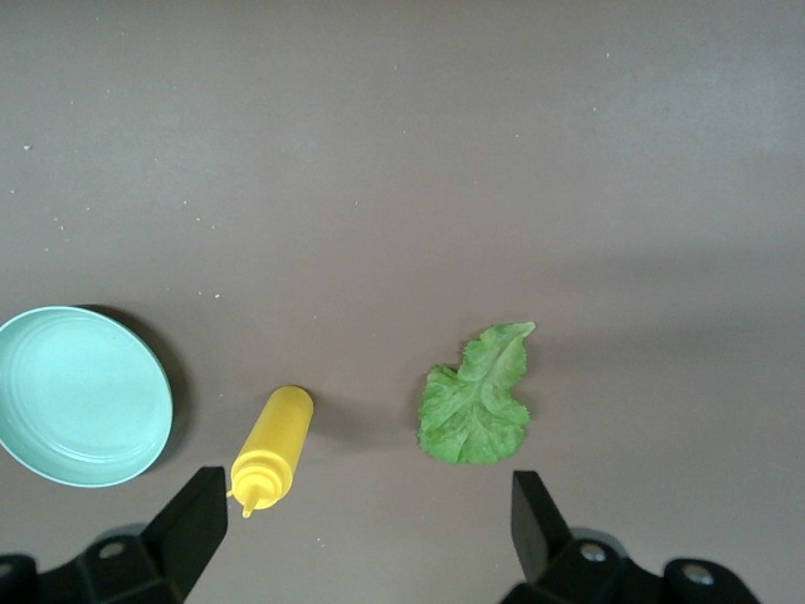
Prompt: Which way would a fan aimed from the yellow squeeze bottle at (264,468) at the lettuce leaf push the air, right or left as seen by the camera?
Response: right

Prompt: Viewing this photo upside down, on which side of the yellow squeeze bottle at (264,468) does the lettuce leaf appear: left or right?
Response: left

